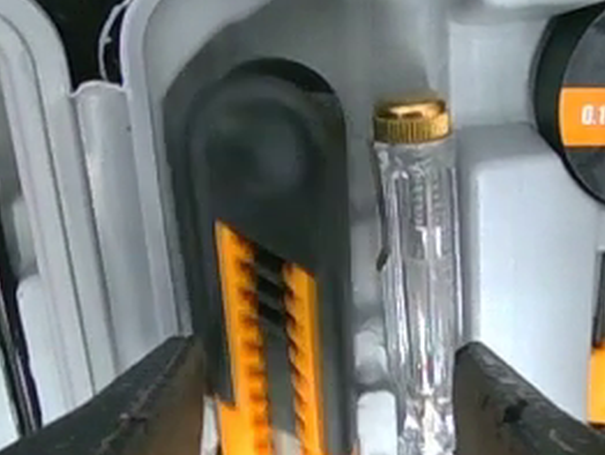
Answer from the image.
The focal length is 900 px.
Can you tell how far the surface at (x=114, y=21) is from the camera? Report lengths in centimetres. Digits only.
16
Give me the direct distance from the surface at (x=564, y=303) to the surface at (x=368, y=255). Report lengths in centimetres. Digits only.
4
Need depth of the surface at (x=564, y=303) from the camera. Report lengths in centimetres. Digits only.
17
Which sits closer to the camera, the surface at (x=469, y=33) or the surface at (x=502, y=419), in this frame?
surface at (x=502, y=419)
Estimate the real-world distance between the surface at (x=469, y=33) and the surface at (x=502, y=419). Report lengths in centimetres. Digits only.
8
Which sits closer to the camera, the surface at (x=368, y=255) or the surface at (x=167, y=1), in this frame?
surface at (x=167, y=1)
Checking: how far is the surface at (x=42, y=42) from my camera right now? Report lengths in centimetres. Digits only.
14
